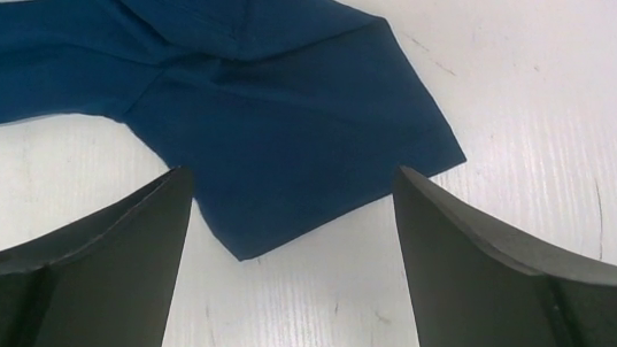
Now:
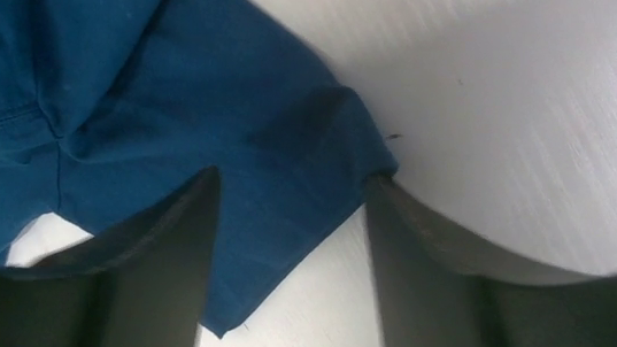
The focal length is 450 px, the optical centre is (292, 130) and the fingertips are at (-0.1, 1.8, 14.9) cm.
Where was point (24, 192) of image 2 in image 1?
[90, 85]
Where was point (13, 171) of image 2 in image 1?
[102, 61]
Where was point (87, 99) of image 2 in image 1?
[258, 51]
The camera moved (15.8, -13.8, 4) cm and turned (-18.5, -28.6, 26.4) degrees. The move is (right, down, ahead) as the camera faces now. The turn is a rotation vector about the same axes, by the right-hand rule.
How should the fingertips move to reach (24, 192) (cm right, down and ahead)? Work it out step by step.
In image 1: (90, 85)
Lens distortion: small
With the camera's turn undone = (90, 85) rotated by (18.5, 28.6, -26.4) degrees = (285, -14)
Shift in x = 285 - 24 = 261 px
Pixels from centre = 285 - 292 = -7 px
Depth = (focal length × move right - pixels from centre × move ahead) / shift = (450 × 15.8 - (-7) × 4) / 261 = (7110 - (-28)) / 261 = 7138 / 261 = 27.3 cm
Right of the camera ≈ -16.4 cm
Down from the camera ≈ 3.8 cm
Offset = (right, down, depth) - fingertips = (-16.4, 3.8, 27.3) - (-0.1, 1.8, 14.9) = (-16.3, 2.0, 12.4) cm
If I closed now, would that point be between the fingertips? no
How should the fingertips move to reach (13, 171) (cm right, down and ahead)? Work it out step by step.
In image 1: (102, 61)
Lens distortion: small
With the camera's turn undone = (102, 61) rotated by (18.5, 28.6, -26.4) degrees = (282, -41)
Shift in x = 282 - 13 = 269 px
Pixels from centre = 282 - 292 = -10 px
Depth = (focal length × move right - pixels from centre × move ahead) / shift = (450 × 15.8 - (-10) × 4) / 269 = (7110 - (-40)) / 269 = 7150 / 269 = 26.6 cm
Right of the camera ≈ -16.7 cm
Down from the camera ≈ 2.5 cm
Offset = (right, down, depth) - fingertips = (-16.7, 2.5, 26.6) - (-0.1, 1.8, 14.9) = (-16.6, 0.7, 11.7) cm
If I closed now, would that point be between the fingertips? no
